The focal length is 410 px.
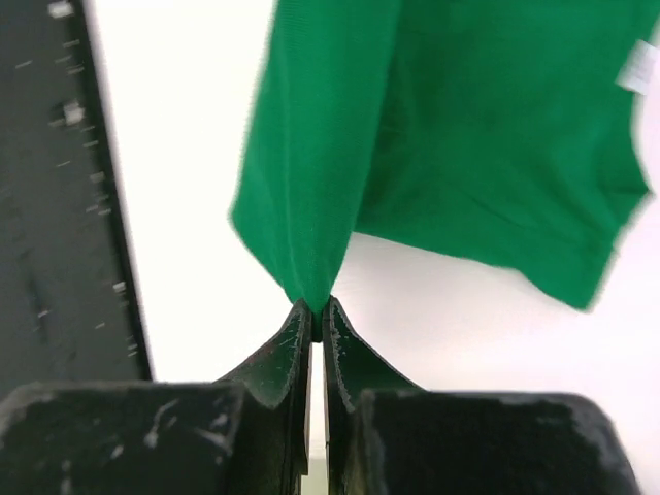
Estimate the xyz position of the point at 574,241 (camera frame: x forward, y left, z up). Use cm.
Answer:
(28.0, -17.1, 0.6)

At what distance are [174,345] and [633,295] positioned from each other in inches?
13.76

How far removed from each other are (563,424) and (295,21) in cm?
19.4

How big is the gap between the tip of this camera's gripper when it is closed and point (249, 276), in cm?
15.4

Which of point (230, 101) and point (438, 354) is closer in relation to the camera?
point (230, 101)

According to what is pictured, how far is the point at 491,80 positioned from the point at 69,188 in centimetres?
29.2

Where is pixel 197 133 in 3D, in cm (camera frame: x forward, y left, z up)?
(27.4, 9.0, 8.0)

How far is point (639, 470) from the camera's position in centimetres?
33.1

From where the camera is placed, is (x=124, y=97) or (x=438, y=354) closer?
(x=124, y=97)

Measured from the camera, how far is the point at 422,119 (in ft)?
0.87

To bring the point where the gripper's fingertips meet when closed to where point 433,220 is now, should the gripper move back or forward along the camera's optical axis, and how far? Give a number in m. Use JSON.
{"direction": "forward", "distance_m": 0.130}

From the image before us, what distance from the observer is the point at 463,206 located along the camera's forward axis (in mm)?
275

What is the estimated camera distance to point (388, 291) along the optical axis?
0.976 feet

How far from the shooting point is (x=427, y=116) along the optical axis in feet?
0.87

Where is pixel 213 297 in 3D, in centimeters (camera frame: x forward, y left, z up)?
(29.5, 8.5, -3.4)

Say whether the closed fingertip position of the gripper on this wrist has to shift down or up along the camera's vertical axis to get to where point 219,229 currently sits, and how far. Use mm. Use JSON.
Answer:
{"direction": "up", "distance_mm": 35}

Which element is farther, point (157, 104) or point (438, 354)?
point (438, 354)

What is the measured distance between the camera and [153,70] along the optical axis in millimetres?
266

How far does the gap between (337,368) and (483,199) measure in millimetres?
222

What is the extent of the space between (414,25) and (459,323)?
20.8 cm

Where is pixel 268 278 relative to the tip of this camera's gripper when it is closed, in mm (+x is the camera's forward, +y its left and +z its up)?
(145, 41, 0)

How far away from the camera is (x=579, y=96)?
0.26 meters

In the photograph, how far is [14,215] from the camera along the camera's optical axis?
27.5 centimetres

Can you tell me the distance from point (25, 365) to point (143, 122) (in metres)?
0.20

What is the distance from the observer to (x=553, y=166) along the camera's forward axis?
26.6cm
